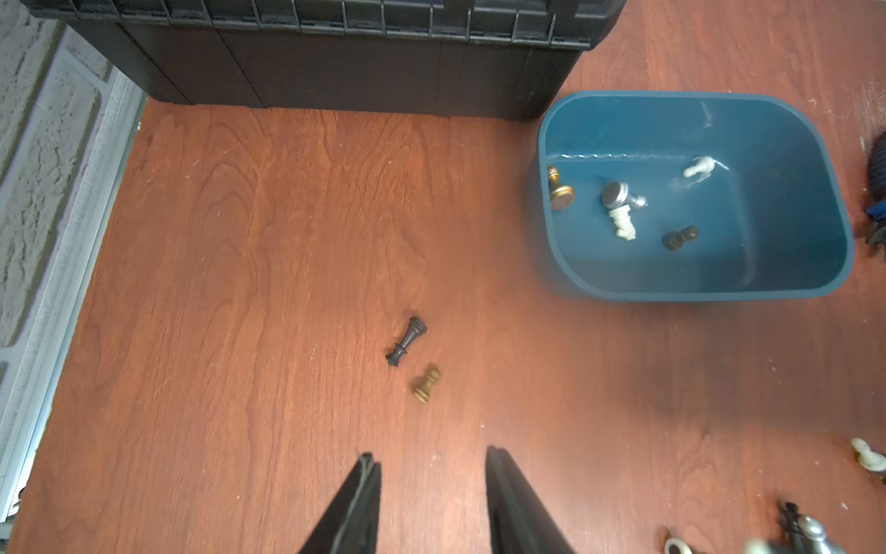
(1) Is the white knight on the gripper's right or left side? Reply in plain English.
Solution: Relative to the end effector, the white knight falls on the right.
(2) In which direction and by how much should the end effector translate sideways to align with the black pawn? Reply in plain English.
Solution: The sideways correction needed to align the end effector with the black pawn is 230 millimetres right.
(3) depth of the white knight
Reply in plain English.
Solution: Relative to the camera, the white knight sits at a depth of 297 millimetres.
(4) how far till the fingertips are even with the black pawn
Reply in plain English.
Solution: The fingertips would come level with the black pawn after a forward move of 213 millimetres.
